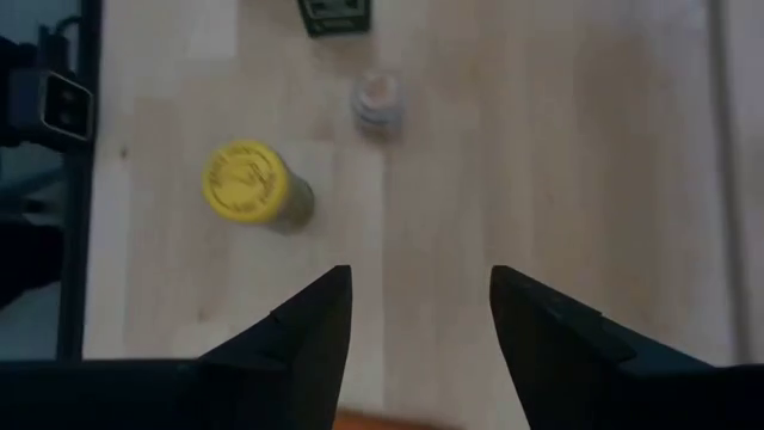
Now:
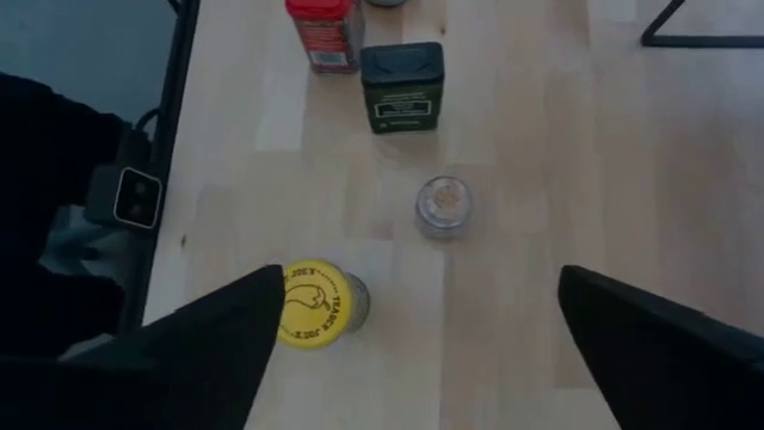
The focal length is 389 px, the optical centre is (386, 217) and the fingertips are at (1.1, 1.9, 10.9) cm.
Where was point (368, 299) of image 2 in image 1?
[312, 199]
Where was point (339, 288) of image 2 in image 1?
[274, 165]
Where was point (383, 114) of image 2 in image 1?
[317, 14]
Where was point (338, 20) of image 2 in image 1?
out of view
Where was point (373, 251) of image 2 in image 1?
[314, 152]
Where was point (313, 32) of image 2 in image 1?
out of view
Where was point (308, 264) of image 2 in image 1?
[244, 145]
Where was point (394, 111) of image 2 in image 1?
[327, 11]
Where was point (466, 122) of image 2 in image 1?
[398, 22]
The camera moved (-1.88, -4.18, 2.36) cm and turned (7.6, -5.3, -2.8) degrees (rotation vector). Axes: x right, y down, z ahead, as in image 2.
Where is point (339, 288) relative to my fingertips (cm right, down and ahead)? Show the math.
Match in image 1: (274, 165)
Lens distortion: small
With the camera's turn undone = (274, 165) rotated by (-7.6, 5.3, 2.8) degrees = (314, 213)
Disparity in y = 213 - 288 = -75 px
Pixels from centre = 213 - 217 = -4 px
Depth = (focal length * move down - pixels from centre * move ahead) / disparity = (389 * (-4.18) - (-4) * 2.36) / (-75) = (-1626.02 - (-9.44)) / (-75) = -1616.58 / (-75) = 21.6 cm
Right of the camera = (x - centre x) * depth / focal length = (339 - 386) * 21.6 / 389 = -2.6 cm
Down from the camera = (y - centre y) * depth / focal length = (288 - 217) * 21.6 / 389 = 3.9 cm
From the fingertips = (right, down, depth) - fingertips = (-2.6, 3.9, 21.6) - (1.1, 1.9, 10.9) = (-3.7, 2.0, 10.7) cm
Is that point where the fingertips would close? no
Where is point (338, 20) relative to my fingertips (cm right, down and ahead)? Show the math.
Match in image 1: out of view, so can't triangulate
Depth by eye: about 29.0 cm
Right of the camera = (x - centre x) * depth / focal length = (338 - 386) * 29.0 / 389 = -3.6 cm
Down from the camera = (y - centre y) * depth / focal length = (20 - 217) * 29.0 / 389 = -14.7 cm
From the fingertips = (right, down, depth) - fingertips = (-3.6, -14.7, 29.0) - (1.1, 1.9, 10.9) = (-4.7, -16.6, 18.1) cm
Is that point where the fingertips would close? no
